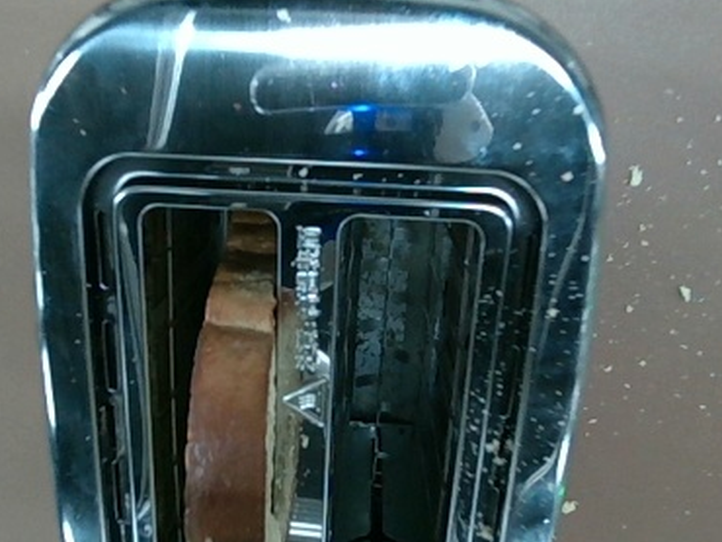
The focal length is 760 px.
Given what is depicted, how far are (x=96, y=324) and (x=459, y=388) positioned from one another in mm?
101

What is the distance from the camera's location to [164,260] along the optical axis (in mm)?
203

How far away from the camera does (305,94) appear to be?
182 millimetres

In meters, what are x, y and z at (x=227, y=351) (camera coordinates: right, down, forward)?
(-0.032, 0.019, 0.177)

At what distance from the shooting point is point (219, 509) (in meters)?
0.16

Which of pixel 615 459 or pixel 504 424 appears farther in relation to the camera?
pixel 615 459

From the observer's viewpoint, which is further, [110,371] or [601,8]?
[601,8]

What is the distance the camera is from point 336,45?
0.18 metres

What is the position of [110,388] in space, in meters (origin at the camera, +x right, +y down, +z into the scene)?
(-0.071, 0.033, 0.207)

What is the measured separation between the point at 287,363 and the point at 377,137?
6.4cm

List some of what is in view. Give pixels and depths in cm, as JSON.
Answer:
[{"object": "toaster", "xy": [311, 353], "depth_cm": 20.3}]

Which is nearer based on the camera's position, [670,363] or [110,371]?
[110,371]

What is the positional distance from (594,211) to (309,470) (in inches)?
4.12

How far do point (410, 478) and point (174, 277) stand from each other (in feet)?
0.34

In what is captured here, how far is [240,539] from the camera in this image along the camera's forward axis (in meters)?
0.17

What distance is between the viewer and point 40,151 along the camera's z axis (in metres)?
0.19

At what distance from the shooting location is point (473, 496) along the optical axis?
0.22m

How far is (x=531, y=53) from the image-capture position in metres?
0.18
